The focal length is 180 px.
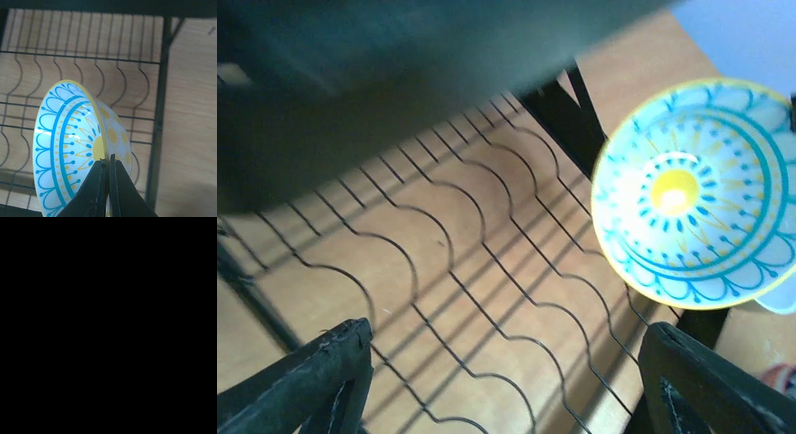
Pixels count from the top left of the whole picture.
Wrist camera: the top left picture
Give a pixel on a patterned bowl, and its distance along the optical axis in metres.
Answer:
(72, 149), 0.181 metres

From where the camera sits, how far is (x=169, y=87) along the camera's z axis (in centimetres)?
29.5

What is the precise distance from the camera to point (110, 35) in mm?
316

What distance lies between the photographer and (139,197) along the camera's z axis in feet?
0.18

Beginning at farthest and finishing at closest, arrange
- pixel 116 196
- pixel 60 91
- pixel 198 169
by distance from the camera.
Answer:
pixel 198 169 → pixel 60 91 → pixel 116 196

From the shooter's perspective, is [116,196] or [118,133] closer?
[116,196]

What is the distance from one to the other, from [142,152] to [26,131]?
200 mm

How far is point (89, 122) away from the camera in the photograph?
0.17 m

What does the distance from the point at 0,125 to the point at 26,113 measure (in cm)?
5.1

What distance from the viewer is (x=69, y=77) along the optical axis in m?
0.31

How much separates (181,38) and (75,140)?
0.827ft

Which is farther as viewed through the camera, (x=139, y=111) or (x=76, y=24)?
(x=76, y=24)

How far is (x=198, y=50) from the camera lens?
29.7 centimetres

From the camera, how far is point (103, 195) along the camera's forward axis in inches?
2.65

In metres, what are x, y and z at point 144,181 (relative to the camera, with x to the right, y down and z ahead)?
(0.057, 0.114, 0.279)

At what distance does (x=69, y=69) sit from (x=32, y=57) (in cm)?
7.6

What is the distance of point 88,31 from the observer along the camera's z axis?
321 millimetres

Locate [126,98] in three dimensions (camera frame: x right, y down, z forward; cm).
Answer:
(3.1, -1.7, 29.9)
